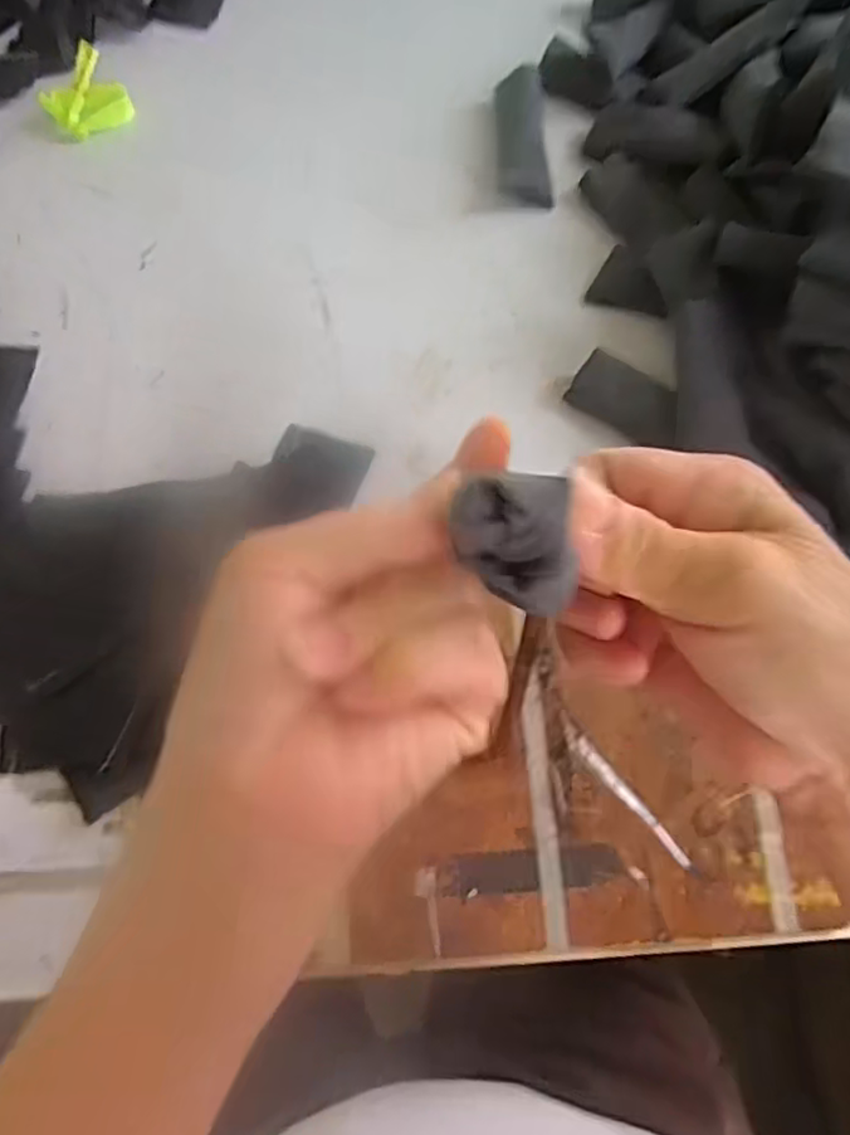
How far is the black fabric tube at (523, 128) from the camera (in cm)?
52.2
